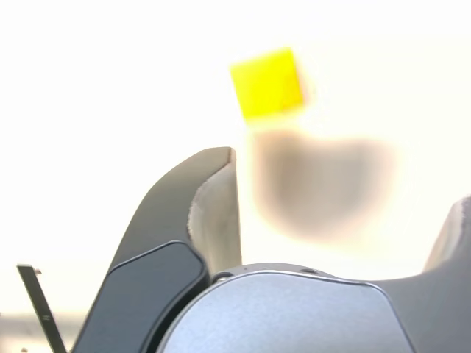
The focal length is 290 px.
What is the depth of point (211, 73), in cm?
21.4
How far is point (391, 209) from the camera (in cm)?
24.3
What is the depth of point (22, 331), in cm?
36.0
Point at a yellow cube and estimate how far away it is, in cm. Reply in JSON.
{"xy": [266, 82], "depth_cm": 21.3}
